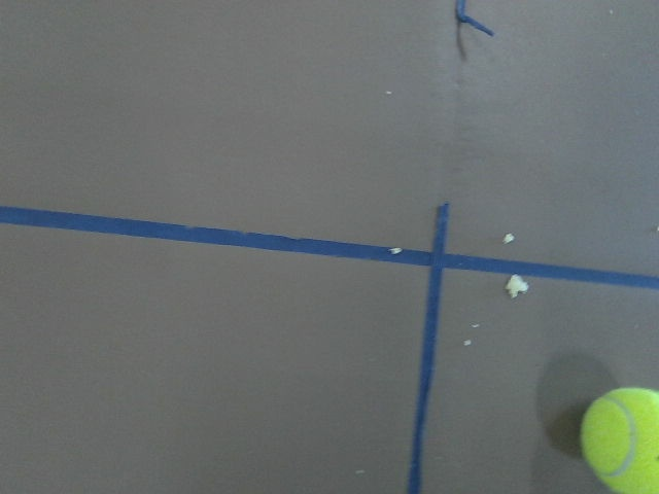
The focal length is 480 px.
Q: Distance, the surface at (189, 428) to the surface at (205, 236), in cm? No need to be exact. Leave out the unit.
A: 13
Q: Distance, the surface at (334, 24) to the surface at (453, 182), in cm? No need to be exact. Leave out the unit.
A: 14
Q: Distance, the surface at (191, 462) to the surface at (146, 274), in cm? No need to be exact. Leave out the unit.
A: 13
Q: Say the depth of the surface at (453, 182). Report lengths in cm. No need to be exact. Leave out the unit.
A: 35
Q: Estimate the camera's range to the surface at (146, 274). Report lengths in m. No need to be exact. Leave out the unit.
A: 0.32
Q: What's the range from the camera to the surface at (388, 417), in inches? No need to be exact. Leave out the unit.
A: 13
